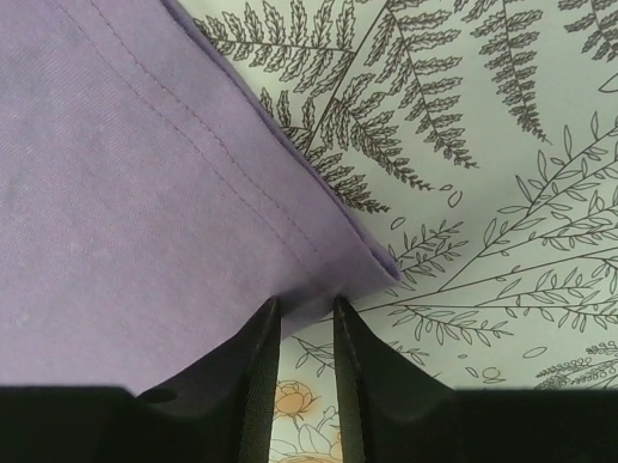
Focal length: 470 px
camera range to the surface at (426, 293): 5.7 in
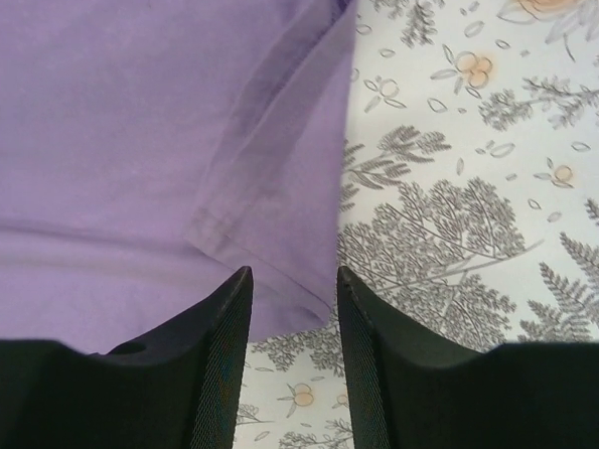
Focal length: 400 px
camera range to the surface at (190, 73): 7.5 in
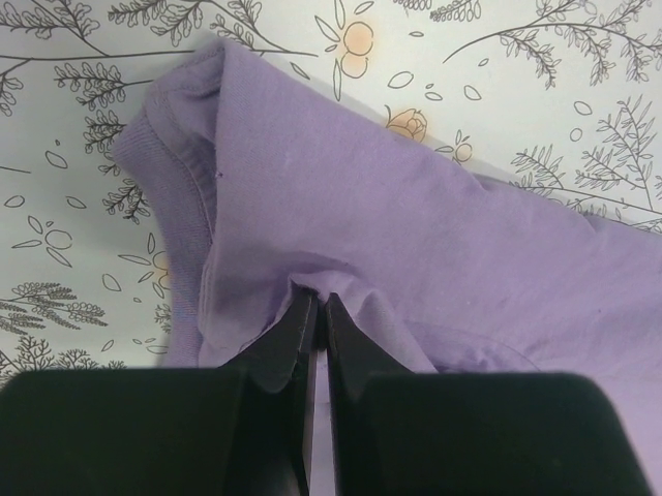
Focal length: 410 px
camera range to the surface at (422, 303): 7.7 in
